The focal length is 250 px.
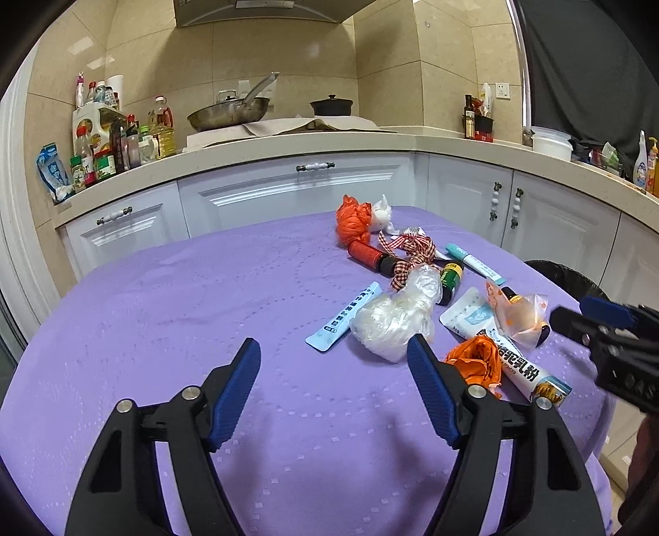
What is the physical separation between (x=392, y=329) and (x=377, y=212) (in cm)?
24.6

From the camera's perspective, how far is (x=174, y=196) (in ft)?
1.792

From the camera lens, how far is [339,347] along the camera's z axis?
0.637ft

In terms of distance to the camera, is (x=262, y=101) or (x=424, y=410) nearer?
(x=424, y=410)

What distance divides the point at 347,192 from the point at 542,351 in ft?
2.389

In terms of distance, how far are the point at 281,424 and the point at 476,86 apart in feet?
4.997

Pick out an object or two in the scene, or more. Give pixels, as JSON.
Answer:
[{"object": "clear crumpled bag", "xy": [396, 318]}]

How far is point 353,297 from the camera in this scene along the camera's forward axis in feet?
0.827

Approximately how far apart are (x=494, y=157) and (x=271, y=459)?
2.597ft

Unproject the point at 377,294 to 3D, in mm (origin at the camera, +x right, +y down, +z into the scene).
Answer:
(41, 16, 232)

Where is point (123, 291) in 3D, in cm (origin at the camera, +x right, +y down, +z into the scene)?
(-30.8, 2.1, 27.6)

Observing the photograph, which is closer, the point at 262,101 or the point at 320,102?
the point at 262,101

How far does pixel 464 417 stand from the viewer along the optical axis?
2.52 inches

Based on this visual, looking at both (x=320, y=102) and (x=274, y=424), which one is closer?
(x=274, y=424)

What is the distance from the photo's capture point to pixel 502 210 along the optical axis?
1.980 feet

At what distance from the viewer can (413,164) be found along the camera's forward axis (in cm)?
85.8

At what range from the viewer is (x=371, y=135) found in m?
0.715

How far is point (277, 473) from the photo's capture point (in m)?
0.106
